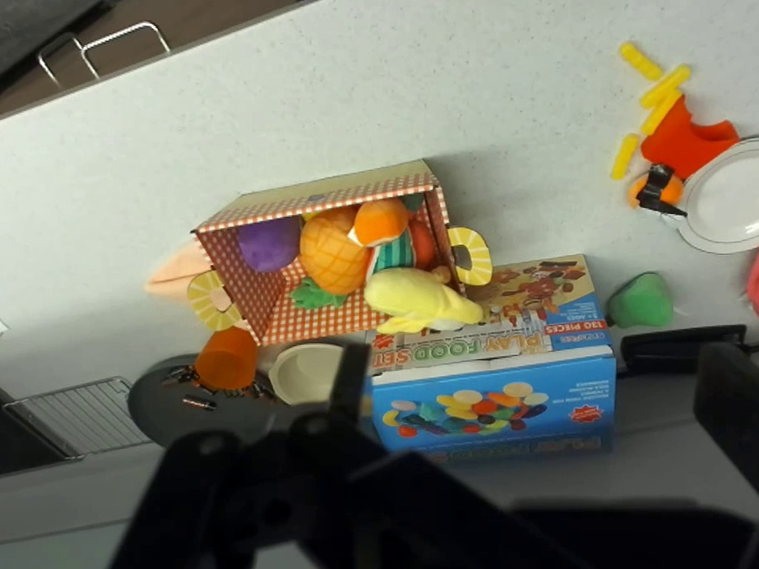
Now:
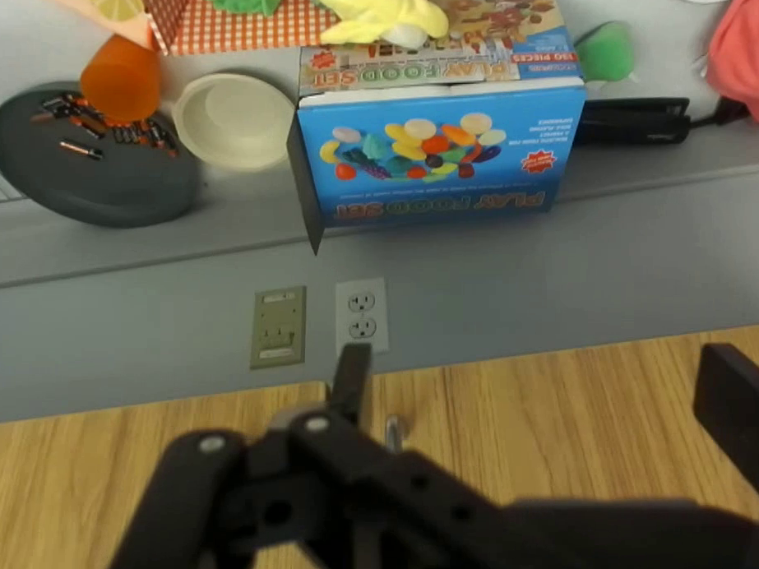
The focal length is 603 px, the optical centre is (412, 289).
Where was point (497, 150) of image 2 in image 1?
[543, 408]
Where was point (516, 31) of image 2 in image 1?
[549, 301]
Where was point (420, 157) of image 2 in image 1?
[472, 417]
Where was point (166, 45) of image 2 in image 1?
[259, 338]
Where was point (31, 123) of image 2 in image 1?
[162, 386]
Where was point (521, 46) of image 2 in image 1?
[554, 316]
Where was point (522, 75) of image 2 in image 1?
[554, 346]
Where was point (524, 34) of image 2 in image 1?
[557, 303]
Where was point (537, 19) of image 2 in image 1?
[569, 287]
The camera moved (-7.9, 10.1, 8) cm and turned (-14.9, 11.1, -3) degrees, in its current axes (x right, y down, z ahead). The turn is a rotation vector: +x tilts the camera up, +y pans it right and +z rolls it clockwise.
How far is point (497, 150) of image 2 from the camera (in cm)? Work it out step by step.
Same point in image 1: (543, 408)
Lens distortion: small
With the camera's turn undone = (543, 408) rotated by (14.9, -11.1, 3) degrees = (420, 252)
Shift in y = 252 − 150 = 102 px
Pixels from centre = 252 − 289 = -37 px
Depth = (focal length × move down − pixels from centre × move ahead) / shift = (603 × 10.1 − (-37) × 8) / 102 = (6090.3 − (-296)) / 102 = 6386.3 / 102 = 62.6 cm
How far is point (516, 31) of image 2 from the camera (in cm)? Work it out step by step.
Same point in image 1: (549, 301)
Lens distortion: small
With the camera's turn undone = (549, 301) rotated by (14.9, -11.1, 3) degrees = (435, 147)
Shift in y = 147 − 31 = 116 px
Pixels from centre = 147 − 289 = -142 px
Depth = (focal length × move down − pixels from centre × move ahead) / shift = (603 × 10.1 − (-142) × 8) / 116 = (6090.3 − (-1136)) / 116 = 7226.3 / 116 = 62.3 cm
